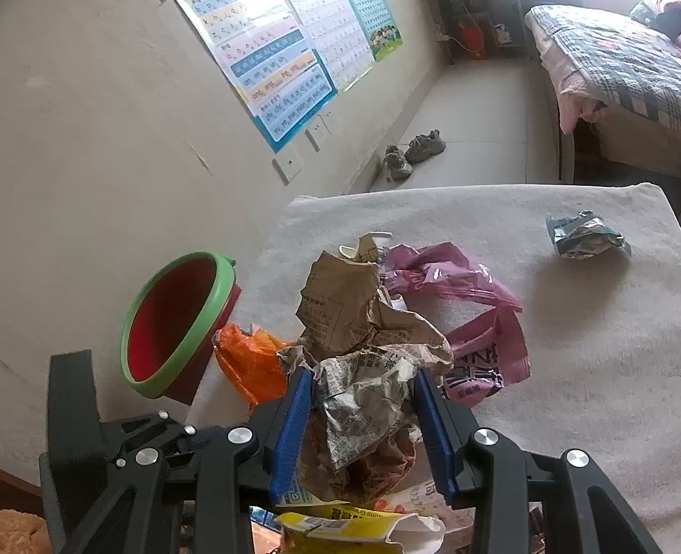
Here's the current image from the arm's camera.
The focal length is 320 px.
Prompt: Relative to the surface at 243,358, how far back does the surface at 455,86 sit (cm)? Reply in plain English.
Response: Behind the surface at 243,358, at a greater camera distance, sits the surface at 455,86, by 131.2 centimetres.

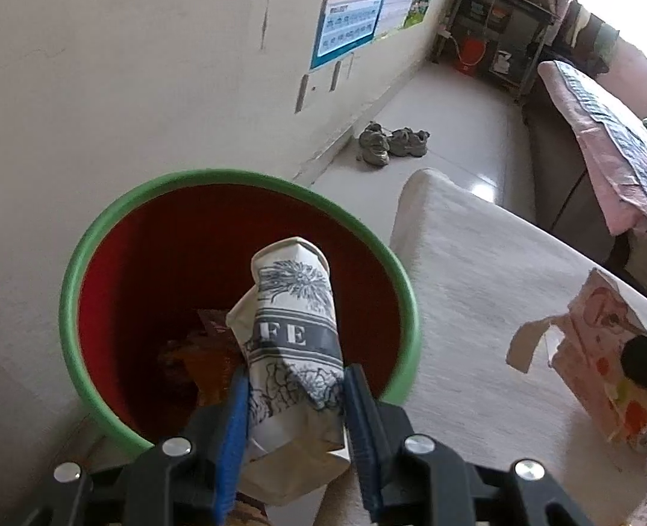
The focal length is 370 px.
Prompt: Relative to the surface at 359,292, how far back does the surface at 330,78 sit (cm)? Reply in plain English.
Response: Behind the surface at 359,292, at a greater camera distance, sits the surface at 330,78, by 48.7 centimetres.

